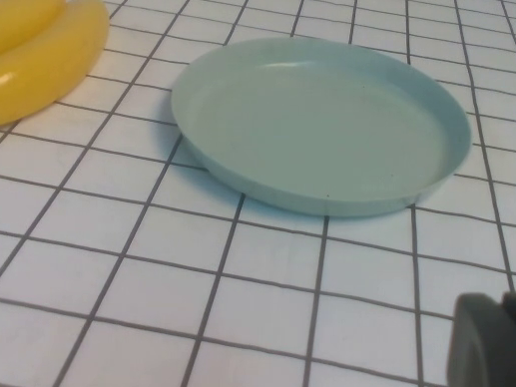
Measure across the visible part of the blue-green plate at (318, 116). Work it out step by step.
True size ≈ 18.8 cm
Edges: (170, 98), (466, 157)
Apparent size = sqrt((466 - 170)^2 + (157 - 98)^2) = 302 px
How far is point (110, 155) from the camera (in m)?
0.370
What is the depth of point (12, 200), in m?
0.333
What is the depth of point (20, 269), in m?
0.298
